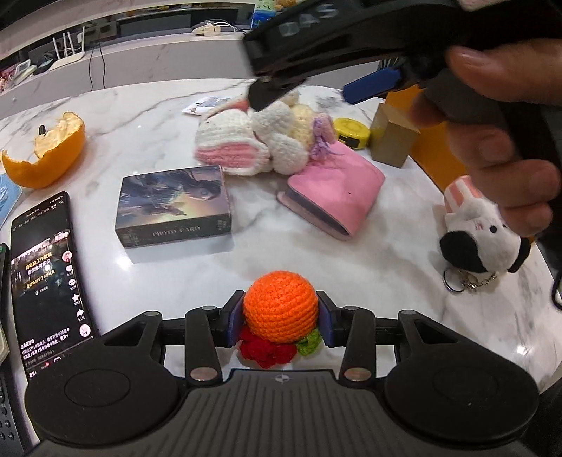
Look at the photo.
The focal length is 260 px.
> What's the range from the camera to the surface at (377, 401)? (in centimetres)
Approximately 4.9 centimetres.
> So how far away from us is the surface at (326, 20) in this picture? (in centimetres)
Depth: 7.4 centimetres.
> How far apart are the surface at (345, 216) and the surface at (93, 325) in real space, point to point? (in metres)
~0.213 metres
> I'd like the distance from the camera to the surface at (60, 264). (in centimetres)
14.8 centimetres, roughly.
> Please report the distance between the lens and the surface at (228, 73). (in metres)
It's 1.149 metres away.
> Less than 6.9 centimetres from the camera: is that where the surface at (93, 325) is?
nope
